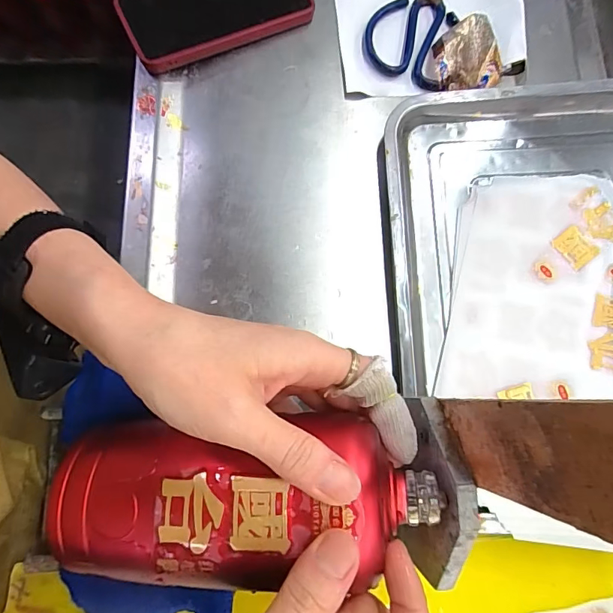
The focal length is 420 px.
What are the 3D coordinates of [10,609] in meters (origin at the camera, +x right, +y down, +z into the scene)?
(-0.196, 0.200, 0.283)

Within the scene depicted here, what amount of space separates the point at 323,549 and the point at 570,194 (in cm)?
34.3

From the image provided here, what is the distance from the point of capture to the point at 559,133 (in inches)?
14.31

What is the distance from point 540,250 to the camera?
0.347 meters

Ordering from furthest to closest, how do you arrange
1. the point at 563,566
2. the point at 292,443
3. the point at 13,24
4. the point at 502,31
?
1. the point at 13,24
2. the point at 502,31
3. the point at 563,566
4. the point at 292,443

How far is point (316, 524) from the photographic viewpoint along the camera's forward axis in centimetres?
18.1

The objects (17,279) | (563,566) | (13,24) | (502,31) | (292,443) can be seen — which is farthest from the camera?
(13,24)

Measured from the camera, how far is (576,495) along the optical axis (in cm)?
13.3

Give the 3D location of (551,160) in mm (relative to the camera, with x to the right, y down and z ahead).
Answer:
(211, -126, 364)

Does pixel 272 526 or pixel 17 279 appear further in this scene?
pixel 17 279

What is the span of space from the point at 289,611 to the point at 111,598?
158 millimetres

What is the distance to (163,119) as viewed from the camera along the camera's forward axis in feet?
1.206

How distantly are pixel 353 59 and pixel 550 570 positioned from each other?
44.7cm

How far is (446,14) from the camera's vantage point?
0.408m

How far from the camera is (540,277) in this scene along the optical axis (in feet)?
1.124

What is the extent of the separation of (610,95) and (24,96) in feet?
4.145

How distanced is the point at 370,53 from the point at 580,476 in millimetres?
390

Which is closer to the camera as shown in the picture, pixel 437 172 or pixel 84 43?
pixel 437 172

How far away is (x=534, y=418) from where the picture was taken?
0.153 m

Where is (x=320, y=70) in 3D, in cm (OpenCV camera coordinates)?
(1.2, -21.6, 38.7)

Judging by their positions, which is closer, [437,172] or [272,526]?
[272,526]

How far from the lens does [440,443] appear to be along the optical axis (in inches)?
8.60

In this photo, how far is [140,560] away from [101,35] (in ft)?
3.910
